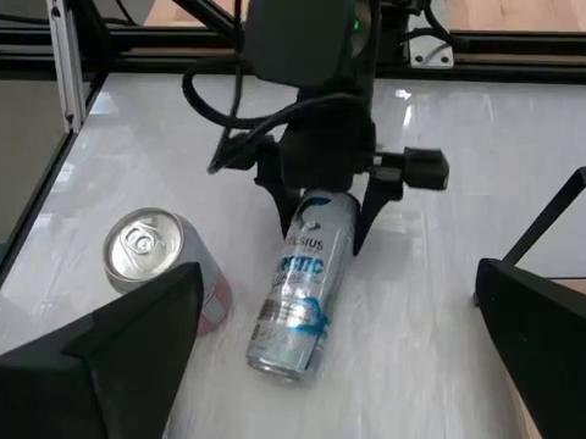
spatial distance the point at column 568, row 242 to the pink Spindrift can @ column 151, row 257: 362 mm
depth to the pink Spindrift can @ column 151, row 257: 256 mm
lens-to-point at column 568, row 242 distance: 362 mm
